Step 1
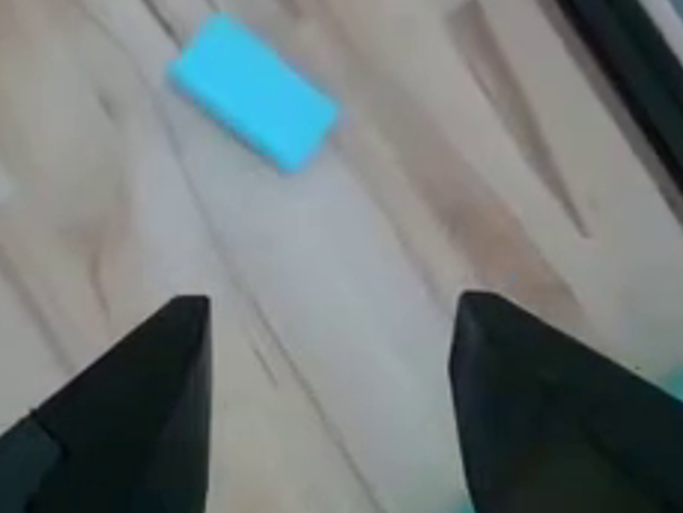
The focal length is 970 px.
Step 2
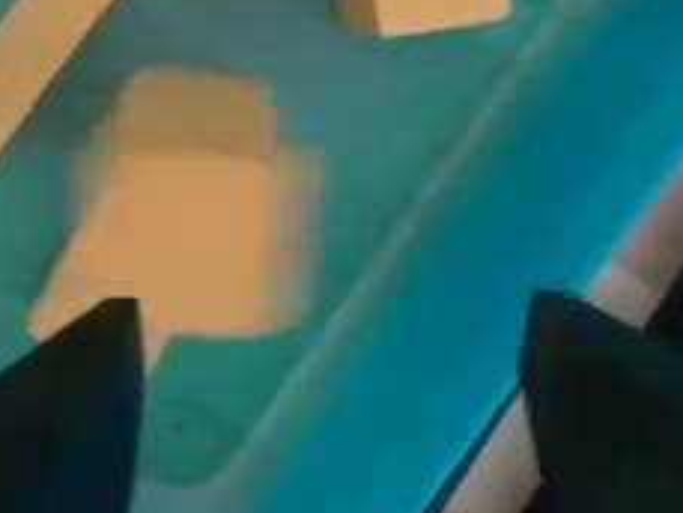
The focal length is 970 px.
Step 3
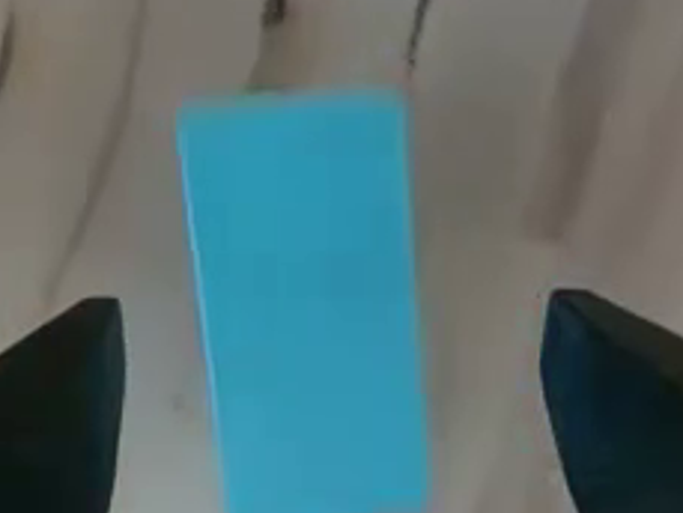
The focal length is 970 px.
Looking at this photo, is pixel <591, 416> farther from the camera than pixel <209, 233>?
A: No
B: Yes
A
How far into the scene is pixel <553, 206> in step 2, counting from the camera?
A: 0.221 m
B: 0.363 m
A
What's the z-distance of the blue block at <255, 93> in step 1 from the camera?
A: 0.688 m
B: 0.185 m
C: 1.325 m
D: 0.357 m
D
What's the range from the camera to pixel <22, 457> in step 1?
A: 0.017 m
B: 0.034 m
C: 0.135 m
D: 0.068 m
D
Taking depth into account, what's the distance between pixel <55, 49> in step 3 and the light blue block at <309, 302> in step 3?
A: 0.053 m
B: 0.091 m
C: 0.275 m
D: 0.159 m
A
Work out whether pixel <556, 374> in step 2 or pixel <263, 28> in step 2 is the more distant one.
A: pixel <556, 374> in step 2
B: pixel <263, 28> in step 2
B
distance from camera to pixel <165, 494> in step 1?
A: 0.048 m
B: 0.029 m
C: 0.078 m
C
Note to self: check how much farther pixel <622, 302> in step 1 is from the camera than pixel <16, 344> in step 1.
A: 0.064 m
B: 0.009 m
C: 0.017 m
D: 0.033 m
A
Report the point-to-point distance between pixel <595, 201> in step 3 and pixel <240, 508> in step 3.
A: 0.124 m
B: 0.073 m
B
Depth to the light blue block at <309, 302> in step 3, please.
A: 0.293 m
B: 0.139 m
B
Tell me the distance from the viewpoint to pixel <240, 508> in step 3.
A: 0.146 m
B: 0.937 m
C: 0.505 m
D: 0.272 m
A
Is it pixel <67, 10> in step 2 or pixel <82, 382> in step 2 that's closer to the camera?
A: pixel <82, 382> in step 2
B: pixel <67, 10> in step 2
A
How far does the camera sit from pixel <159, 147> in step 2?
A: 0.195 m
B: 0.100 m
A
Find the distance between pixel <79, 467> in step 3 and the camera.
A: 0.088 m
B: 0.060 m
A
